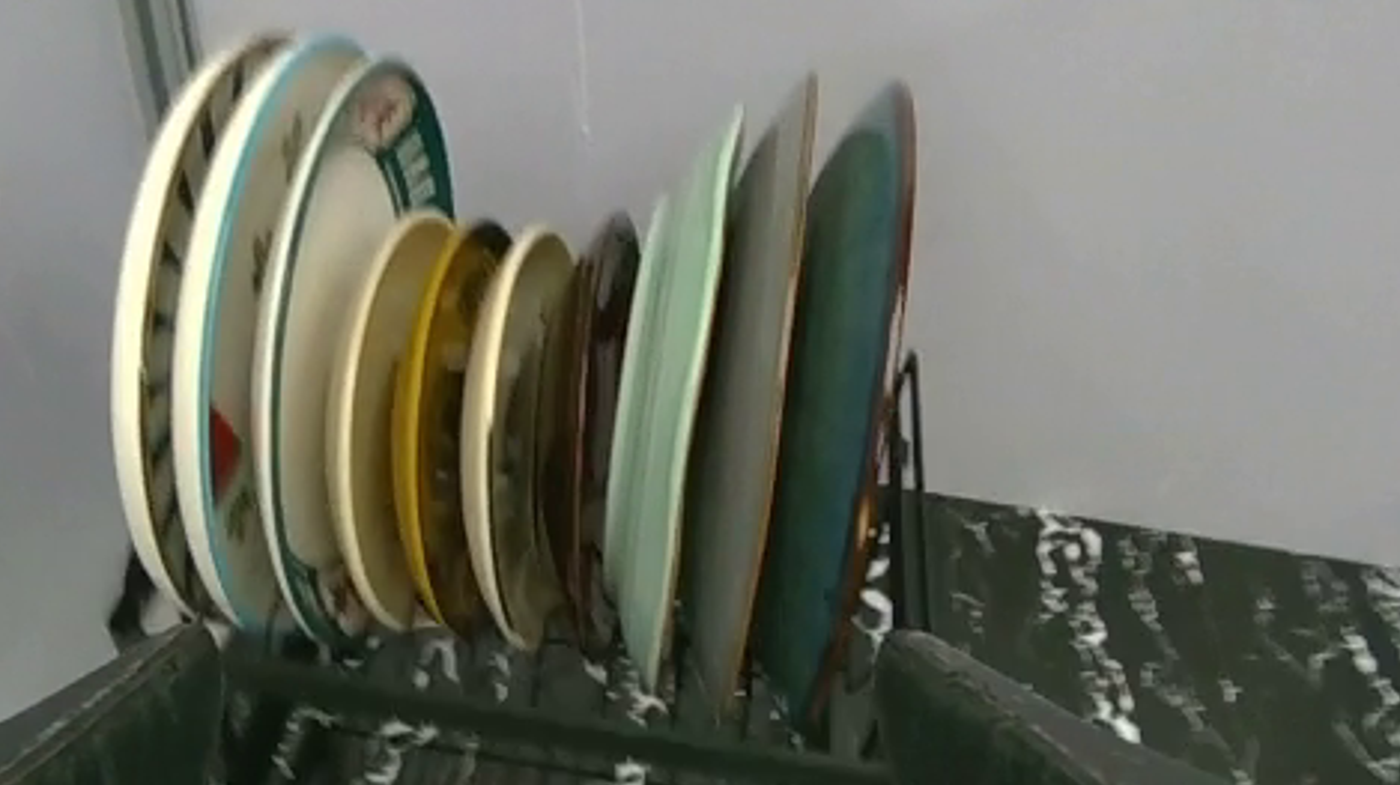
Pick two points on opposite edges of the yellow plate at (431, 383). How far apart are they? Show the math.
Real size ≈ 12.6 cm
Edge pixels: (430, 614), (458, 230)
Apparent size = √((458 − 430)² + (614 − 230)²) = 385 px
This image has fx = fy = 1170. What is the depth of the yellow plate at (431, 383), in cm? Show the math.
Depth = focal length × real size / apparent size = 1170 × 12.6 / 385 = 38.3 cm
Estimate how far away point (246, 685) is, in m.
0.387
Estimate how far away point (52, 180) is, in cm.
56.8
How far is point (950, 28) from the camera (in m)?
0.575
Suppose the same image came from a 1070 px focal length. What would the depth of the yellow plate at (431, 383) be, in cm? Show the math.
Depth = focal length × real size / apparent size = 1070 × 12.6 / 385 = 35.0 cm
